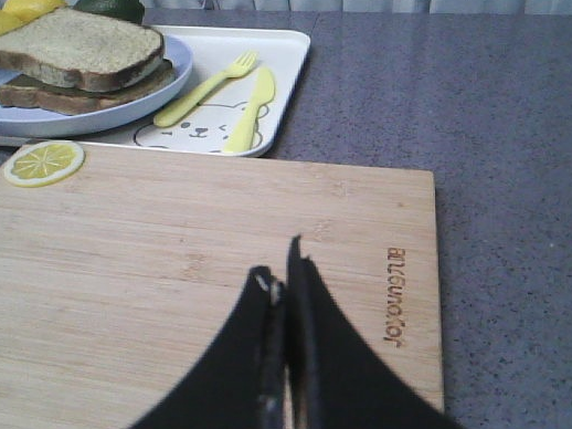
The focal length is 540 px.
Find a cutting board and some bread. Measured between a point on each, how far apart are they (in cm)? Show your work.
Cutting board: at (76, 293), depth ≈ 31.5 cm
Bread: at (70, 48), depth ≈ 48.1 cm
Gap across the image ≈ 18.6 cm
Depth gap = 48.1 - 31.5 = 16.6 cm
Distance = √(gap across the image² + depth gap²) = √(18.6² + 16.6²) = 24.9 cm
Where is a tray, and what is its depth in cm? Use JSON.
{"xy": [283, 48], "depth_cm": 61.9}
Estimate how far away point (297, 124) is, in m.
0.49
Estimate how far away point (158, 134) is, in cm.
48.1
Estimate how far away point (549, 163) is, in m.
0.42
